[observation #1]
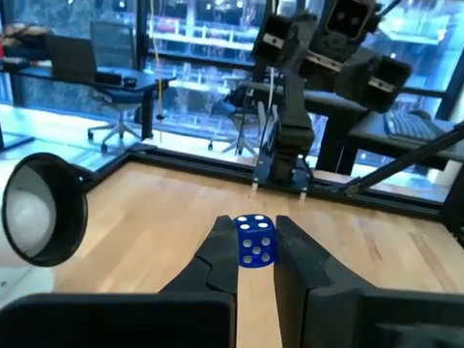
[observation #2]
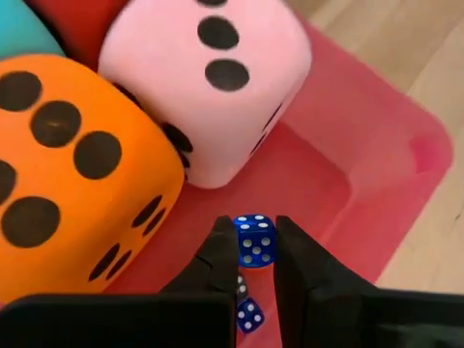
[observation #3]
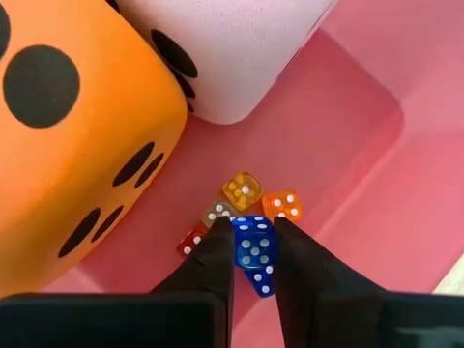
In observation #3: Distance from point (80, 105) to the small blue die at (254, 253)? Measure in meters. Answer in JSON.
{"value_m": 0.07}
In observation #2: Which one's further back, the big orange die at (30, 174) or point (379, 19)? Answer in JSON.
{"value": "point (379, 19)"}
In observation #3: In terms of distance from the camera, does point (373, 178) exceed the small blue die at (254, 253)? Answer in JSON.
{"value": true}
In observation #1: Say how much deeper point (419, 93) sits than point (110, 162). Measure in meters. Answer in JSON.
{"value_m": 1.70}
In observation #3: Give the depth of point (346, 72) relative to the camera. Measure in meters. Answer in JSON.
{"value_m": 0.16}
